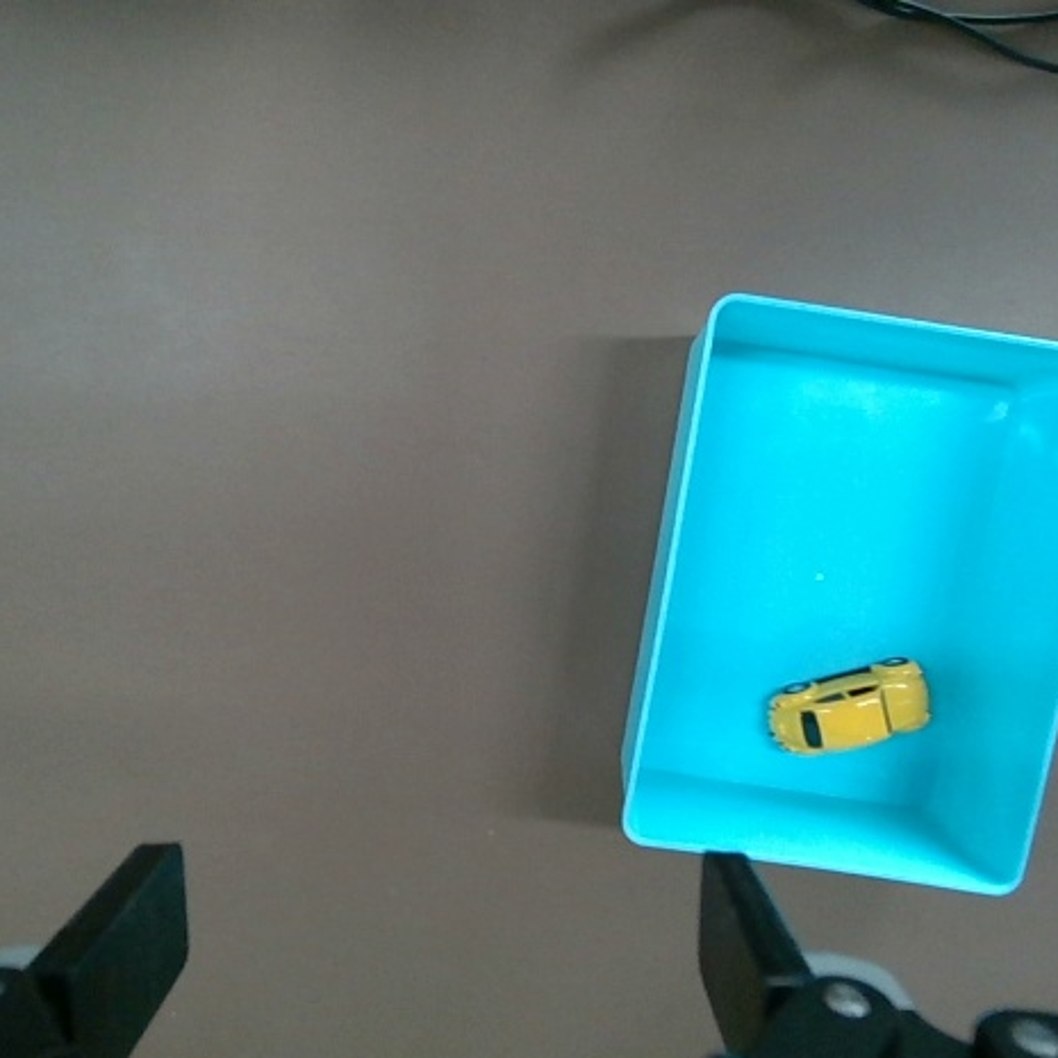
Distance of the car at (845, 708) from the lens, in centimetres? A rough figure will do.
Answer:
about 57 cm
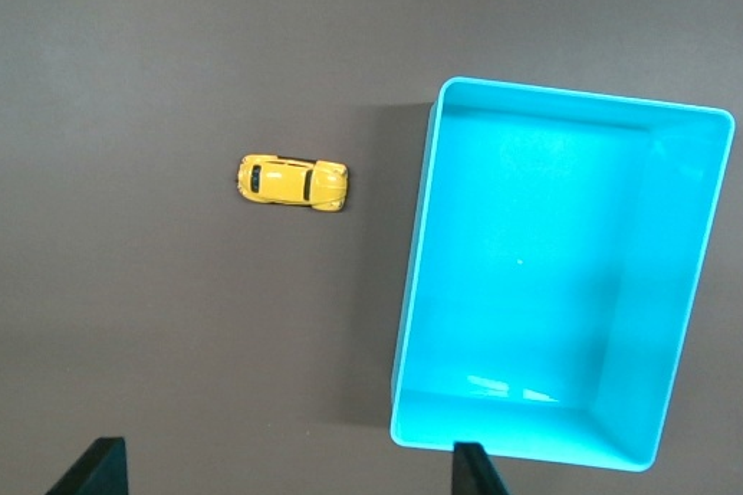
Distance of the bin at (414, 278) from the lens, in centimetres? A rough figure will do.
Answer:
about 49 cm
